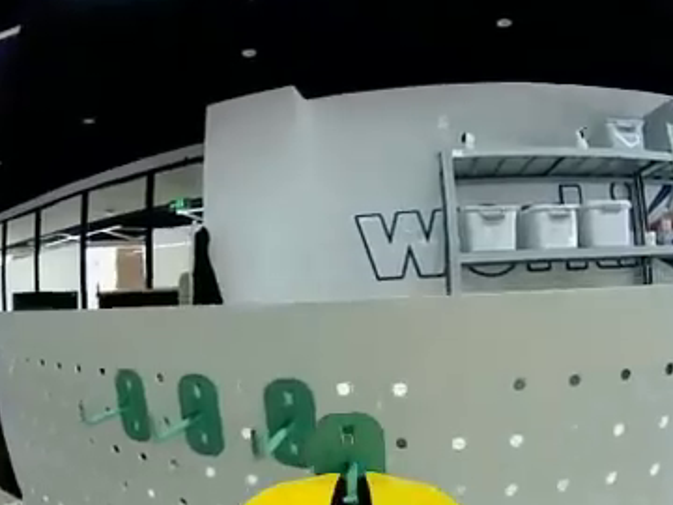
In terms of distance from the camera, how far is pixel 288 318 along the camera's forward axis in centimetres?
17.5

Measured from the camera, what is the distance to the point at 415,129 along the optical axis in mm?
2648

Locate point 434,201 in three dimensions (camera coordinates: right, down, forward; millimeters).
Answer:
(659, -353, 2603)

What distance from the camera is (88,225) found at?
12.803 ft

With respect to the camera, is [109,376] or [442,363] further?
[109,376]

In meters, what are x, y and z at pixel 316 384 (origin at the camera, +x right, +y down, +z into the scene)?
(-0.009, 0.059, 0.169)

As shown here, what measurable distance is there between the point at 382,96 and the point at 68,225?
3.868m

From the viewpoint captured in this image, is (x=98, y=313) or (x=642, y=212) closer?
(x=98, y=313)

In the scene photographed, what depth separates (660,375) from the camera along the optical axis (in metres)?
0.128

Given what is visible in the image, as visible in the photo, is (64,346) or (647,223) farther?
(647,223)

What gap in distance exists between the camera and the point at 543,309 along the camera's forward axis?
5.78 inches

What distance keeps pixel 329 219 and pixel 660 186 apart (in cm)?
250.6

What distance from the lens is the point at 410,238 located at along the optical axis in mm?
2643

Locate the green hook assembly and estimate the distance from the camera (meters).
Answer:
(348, 442), 0.121 meters

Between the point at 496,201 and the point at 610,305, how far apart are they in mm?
2564

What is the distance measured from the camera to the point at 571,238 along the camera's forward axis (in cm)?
194.7

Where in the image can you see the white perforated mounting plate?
(621, 466)

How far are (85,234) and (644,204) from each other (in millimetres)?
5380

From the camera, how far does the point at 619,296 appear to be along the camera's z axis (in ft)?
0.452
